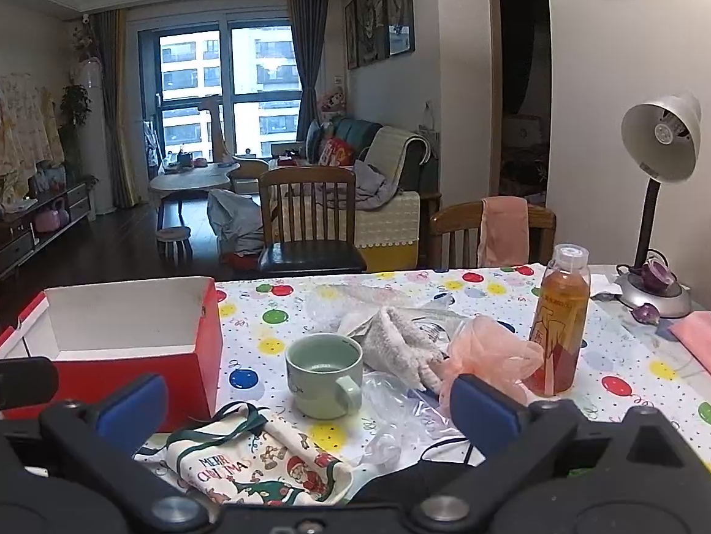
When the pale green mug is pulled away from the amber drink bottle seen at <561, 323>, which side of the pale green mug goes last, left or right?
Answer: right
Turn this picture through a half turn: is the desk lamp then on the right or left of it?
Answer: left
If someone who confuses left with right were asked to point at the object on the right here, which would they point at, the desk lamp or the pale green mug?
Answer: the pale green mug
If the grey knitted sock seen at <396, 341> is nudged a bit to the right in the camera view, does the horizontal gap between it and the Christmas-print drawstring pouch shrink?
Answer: no
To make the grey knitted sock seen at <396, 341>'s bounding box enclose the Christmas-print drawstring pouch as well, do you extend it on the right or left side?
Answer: left
